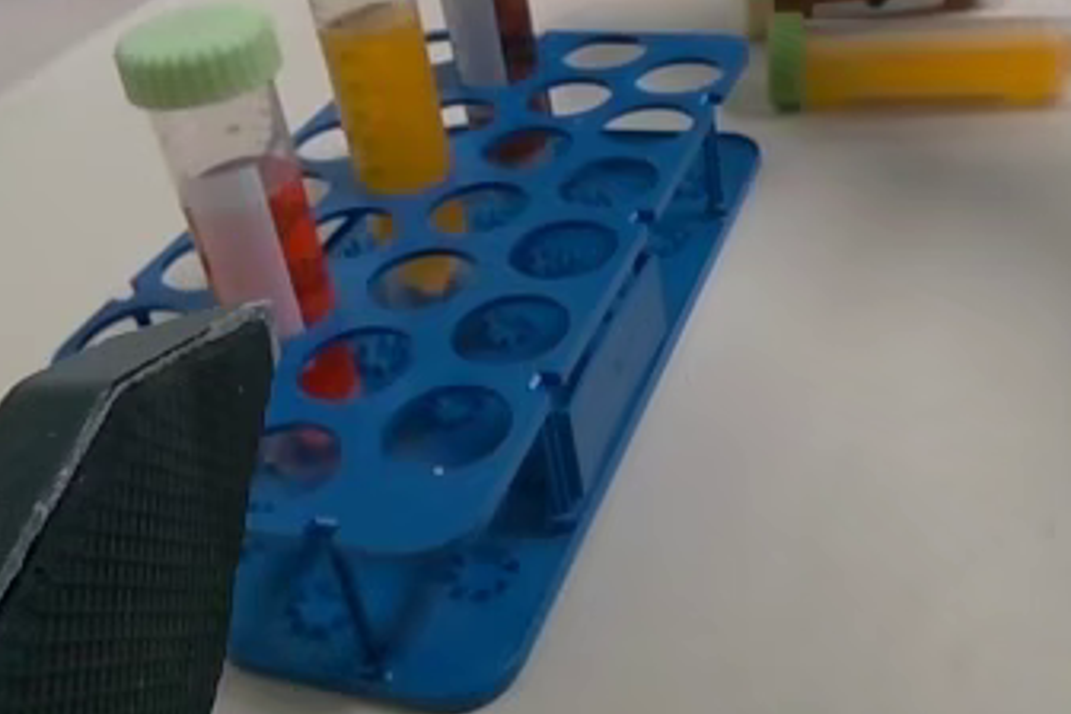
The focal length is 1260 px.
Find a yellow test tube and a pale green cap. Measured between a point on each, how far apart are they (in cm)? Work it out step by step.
Yellow test tube: at (1018, 65), depth ≈ 43.8 cm
Pale green cap: at (202, 55), depth ≈ 25.9 cm
Difference in the image plane ≈ 23.1 cm
Depth difference = 43.8 − 25.9 = 17.9 cm
Straight-line distance = √(difference in the image plane² + depth difference²) = √(23.1² + 17.9²) = 29.2 cm
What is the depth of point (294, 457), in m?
0.27
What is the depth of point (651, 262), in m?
0.32
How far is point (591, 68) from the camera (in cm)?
40.6
